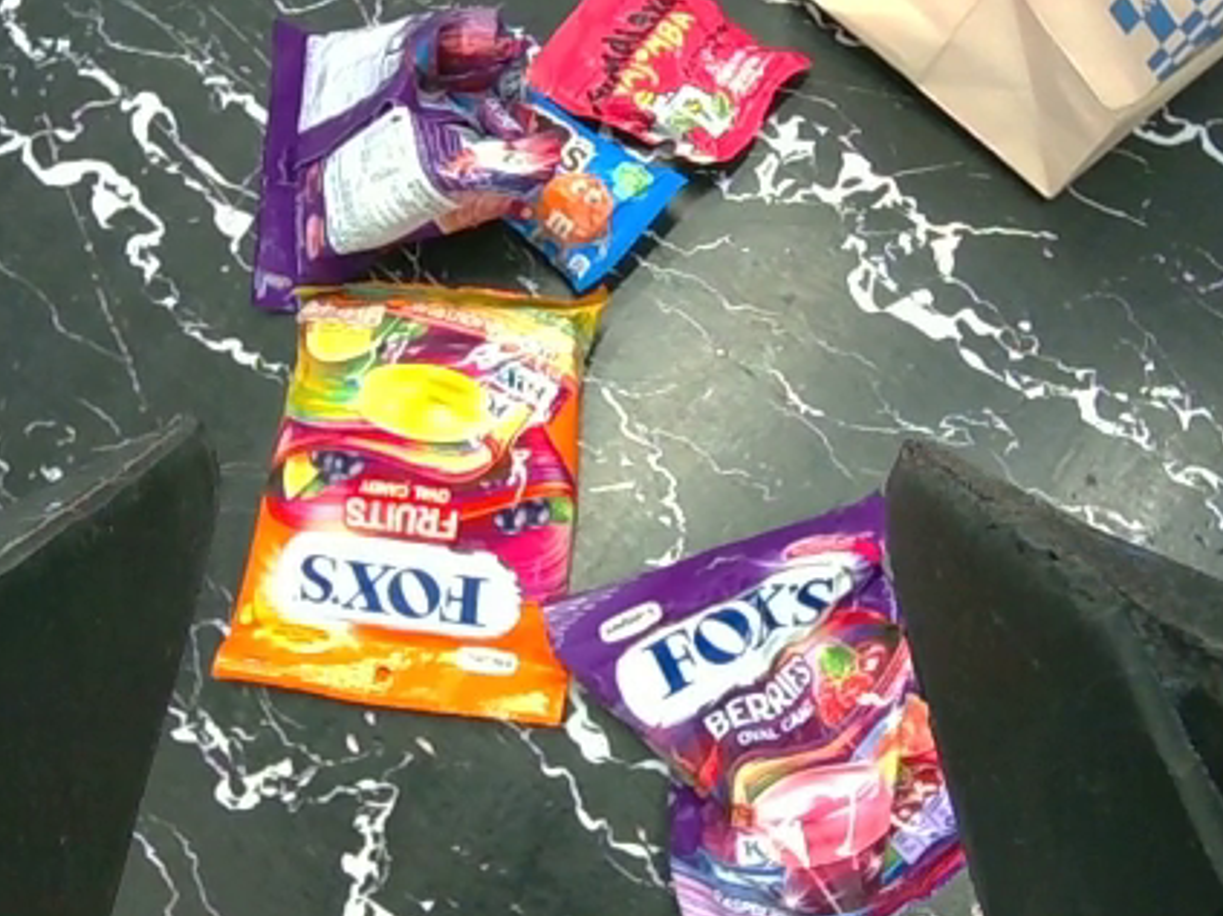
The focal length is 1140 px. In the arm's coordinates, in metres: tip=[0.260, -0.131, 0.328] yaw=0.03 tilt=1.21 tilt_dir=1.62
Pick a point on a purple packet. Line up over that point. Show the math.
Purple packet: at (377, 145)
Spot straight below the gripper: (588, 627)
Gap right in the picture: about -0.080 m
Gap up in the picture: about 0.176 m
Picture right, in the arm's axes = (cos(yaw), sin(yaw)) = (cos(0.03), sin(0.03)) = (1.000, 0.030)
Picture up, in the arm's axes = (-sin(yaw), cos(yaw)) = (-0.030, 1.000)
Move = gap right * picture right + gap up * picture up = -0.080 * (1.000, 0.030) + 0.176 * (-0.030, 1.000) = (-0.085, 0.174) m
New position = tip + move = (0.260, -0.131) + (-0.085, 0.174) = (0.175, 0.043) m
Distance to move = sqrt((-0.085)^2 + 0.174^2) = 0.194 m
Lined up to begin with (within 0.02 m)? 0.194 >= 0.02, so no
